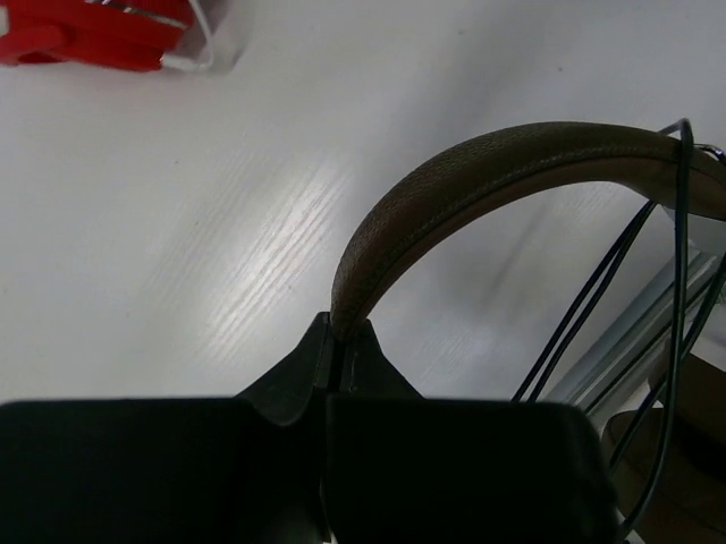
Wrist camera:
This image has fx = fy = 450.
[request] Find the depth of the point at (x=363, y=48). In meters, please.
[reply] approximately 0.258m
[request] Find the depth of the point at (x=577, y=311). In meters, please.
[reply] approximately 0.293m
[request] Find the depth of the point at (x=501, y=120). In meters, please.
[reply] approximately 0.267m
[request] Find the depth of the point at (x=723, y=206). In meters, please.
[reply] approximately 0.129m
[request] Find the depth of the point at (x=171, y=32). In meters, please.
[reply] approximately 0.218m
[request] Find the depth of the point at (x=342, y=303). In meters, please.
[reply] approximately 0.119m
